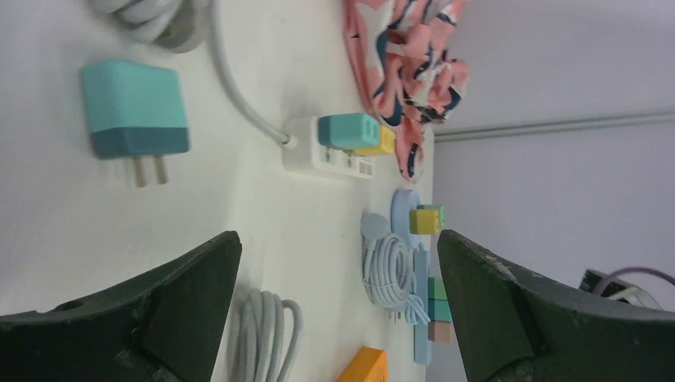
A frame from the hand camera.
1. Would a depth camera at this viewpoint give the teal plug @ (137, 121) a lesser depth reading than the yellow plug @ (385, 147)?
yes
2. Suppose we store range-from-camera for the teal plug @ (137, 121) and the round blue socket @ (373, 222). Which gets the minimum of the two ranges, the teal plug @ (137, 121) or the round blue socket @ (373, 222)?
the teal plug
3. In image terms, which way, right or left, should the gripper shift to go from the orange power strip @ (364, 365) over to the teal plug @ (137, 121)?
left
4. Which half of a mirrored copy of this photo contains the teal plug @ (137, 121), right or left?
right
